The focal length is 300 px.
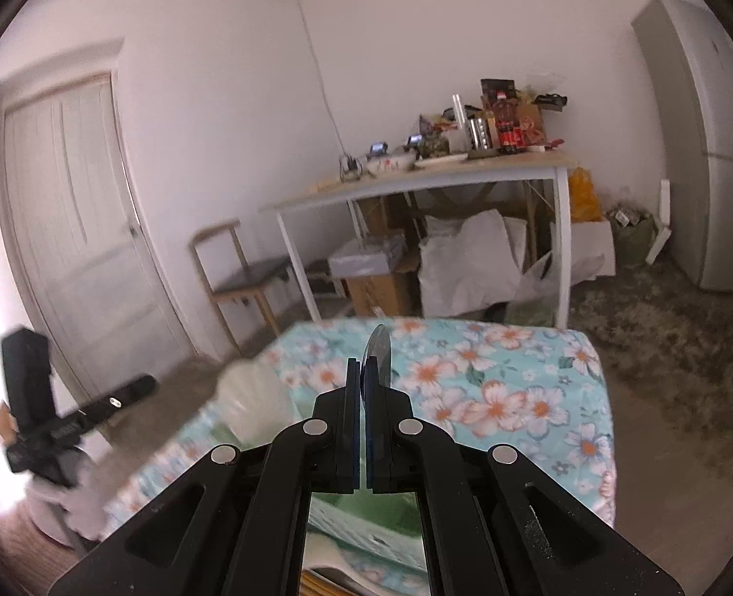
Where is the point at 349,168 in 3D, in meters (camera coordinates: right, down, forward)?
(-0.093, -0.723, 1.568)

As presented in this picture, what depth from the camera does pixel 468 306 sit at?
1.389m

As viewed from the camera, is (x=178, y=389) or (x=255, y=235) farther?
(x=255, y=235)

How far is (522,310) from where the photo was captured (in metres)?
1.031

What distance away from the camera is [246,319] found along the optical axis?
1713 millimetres

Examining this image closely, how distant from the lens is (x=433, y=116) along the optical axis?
1562 mm

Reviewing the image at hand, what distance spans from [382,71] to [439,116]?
2.295ft

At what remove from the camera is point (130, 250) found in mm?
1300

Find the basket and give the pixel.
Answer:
(359, 520)

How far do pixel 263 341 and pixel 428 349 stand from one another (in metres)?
1.421

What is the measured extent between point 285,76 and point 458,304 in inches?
82.02

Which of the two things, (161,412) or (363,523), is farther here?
(161,412)

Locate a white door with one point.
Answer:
[77, 228]

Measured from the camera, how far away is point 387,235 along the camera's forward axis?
1.488 meters

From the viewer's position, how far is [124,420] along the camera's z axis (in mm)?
1147

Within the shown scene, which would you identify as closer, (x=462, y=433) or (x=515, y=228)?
(x=462, y=433)

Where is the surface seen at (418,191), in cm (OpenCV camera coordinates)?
(37.3, -75.4, 201.0)

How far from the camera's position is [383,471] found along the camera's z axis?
6.7 centimetres

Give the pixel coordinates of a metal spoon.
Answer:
[381,352]

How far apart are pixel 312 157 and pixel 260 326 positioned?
4.305 ft
